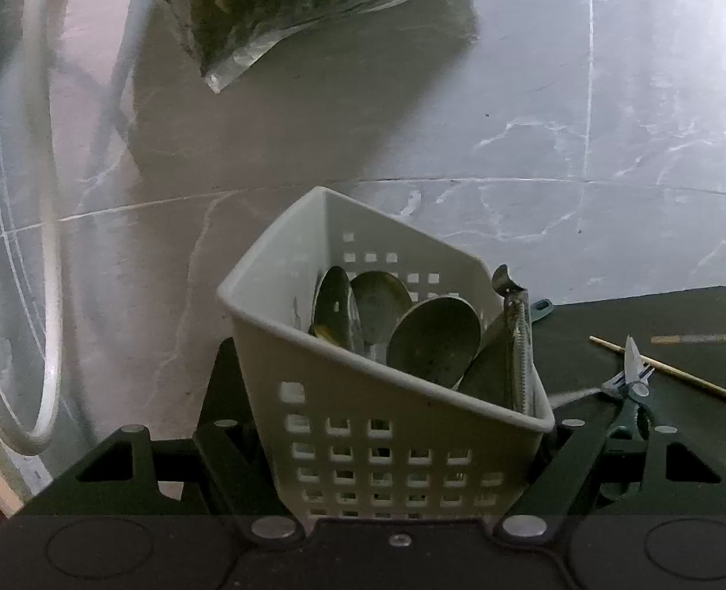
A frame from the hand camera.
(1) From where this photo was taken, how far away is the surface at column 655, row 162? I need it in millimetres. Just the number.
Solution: 386
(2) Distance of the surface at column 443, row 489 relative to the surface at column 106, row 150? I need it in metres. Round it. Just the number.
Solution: 0.38
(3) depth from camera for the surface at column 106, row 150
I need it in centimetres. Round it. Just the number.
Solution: 32
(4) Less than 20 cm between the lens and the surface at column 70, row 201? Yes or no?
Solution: No.
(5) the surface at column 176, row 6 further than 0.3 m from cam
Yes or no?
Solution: No.
